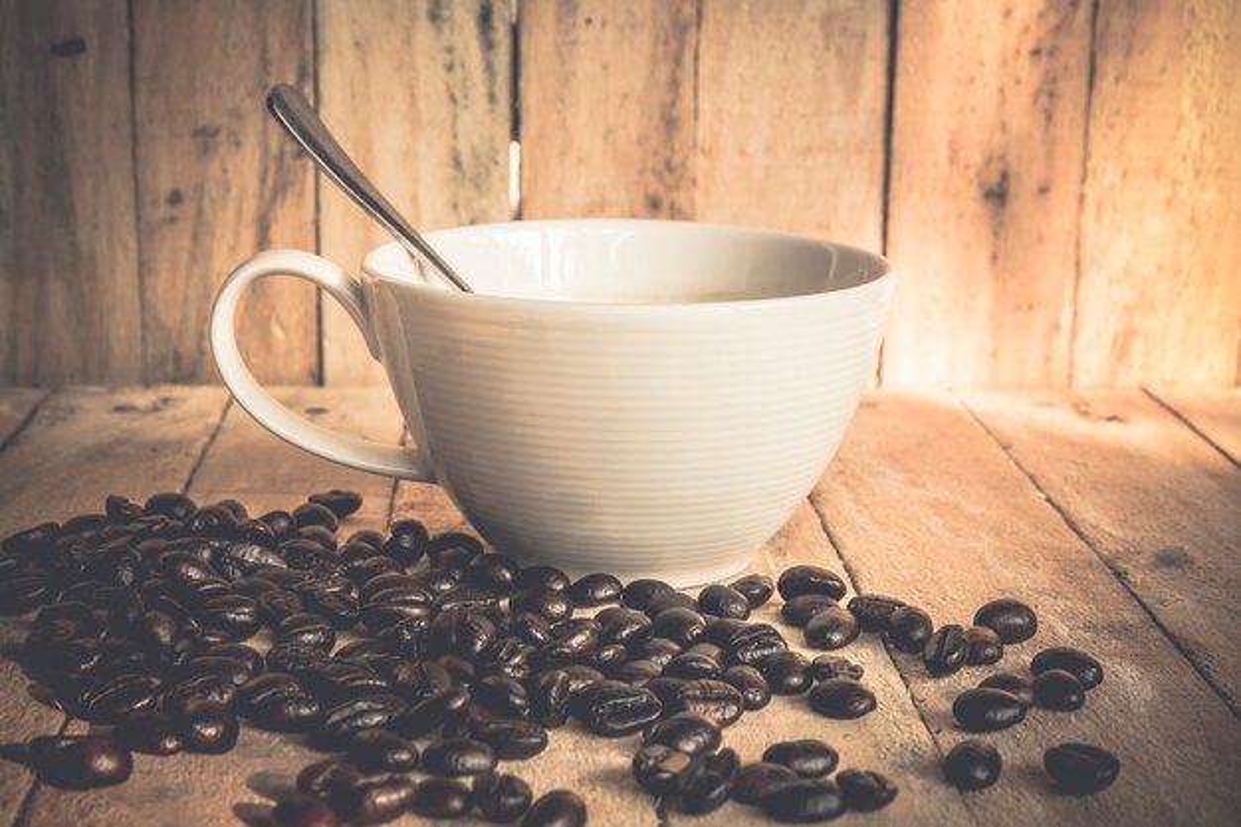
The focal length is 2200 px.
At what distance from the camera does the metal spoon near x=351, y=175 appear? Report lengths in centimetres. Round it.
41 cm
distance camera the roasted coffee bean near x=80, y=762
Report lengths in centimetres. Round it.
34 cm
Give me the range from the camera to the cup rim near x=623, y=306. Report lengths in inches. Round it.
15 in
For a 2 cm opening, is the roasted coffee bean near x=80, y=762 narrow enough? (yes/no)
yes
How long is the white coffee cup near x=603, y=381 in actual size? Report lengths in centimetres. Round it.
11 cm
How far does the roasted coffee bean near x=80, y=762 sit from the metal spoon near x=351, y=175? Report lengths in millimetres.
126 mm
